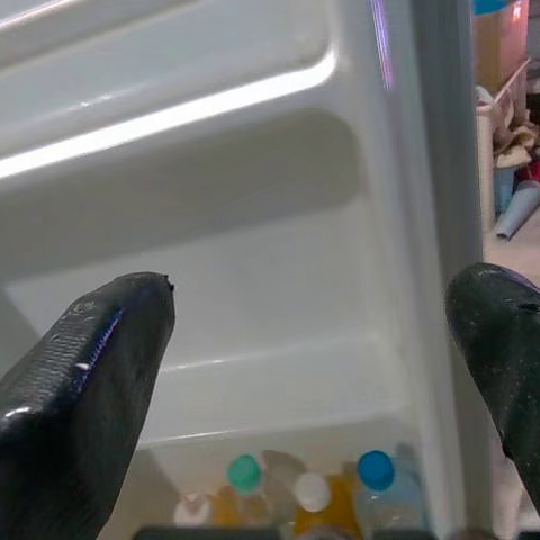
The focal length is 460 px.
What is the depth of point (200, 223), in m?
0.287
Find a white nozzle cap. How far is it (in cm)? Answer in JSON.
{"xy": [313, 494], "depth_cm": 42.6}
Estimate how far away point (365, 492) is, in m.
0.417
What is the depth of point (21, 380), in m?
0.060
